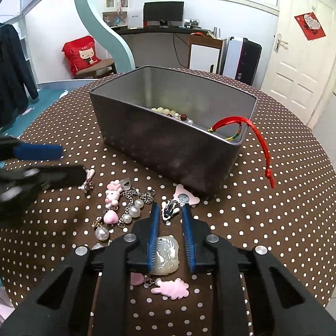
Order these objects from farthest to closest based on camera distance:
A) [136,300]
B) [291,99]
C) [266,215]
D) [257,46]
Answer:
[291,99]
[257,46]
[266,215]
[136,300]

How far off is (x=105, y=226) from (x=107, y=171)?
0.059m

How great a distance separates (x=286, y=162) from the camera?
0.172 metres

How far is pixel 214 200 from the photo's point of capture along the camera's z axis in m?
0.140

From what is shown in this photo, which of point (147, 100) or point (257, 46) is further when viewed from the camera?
point (257, 46)

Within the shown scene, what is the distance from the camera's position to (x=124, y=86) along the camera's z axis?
0.169 metres

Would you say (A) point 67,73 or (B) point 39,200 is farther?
(A) point 67,73

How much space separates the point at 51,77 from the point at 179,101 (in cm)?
178.9

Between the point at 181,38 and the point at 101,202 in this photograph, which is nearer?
the point at 101,202

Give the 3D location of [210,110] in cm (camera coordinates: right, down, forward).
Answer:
(5.1, -7.0, 18.1)

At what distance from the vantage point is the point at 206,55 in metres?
1.172

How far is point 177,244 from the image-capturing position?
10.9cm

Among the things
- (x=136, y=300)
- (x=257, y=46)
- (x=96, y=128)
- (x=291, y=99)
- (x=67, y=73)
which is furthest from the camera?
(x=291, y=99)

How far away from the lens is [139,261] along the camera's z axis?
61 mm

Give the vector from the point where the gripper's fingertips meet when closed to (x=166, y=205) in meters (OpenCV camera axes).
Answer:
(-0.004, -0.005, 0.005)

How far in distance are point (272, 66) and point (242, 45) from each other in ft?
1.927

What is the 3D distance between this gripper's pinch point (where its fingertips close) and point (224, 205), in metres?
0.050

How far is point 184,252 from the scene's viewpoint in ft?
0.365

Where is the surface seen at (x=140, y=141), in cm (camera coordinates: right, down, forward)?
(-2.4, -2.3, 13.8)

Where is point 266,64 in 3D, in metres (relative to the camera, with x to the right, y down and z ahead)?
(1.193, -1.269, 1.356)

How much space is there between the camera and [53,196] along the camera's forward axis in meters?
0.135

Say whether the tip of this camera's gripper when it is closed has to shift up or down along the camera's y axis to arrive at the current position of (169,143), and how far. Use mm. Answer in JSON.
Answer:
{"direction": "up", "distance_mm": 55}

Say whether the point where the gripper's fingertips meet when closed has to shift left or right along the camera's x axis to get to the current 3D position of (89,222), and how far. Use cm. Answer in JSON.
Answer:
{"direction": "left", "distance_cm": 7.2}

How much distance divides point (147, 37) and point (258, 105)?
227.8cm

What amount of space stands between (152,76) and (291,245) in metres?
0.254

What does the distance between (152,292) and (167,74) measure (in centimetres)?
22.1

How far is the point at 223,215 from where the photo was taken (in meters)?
0.131
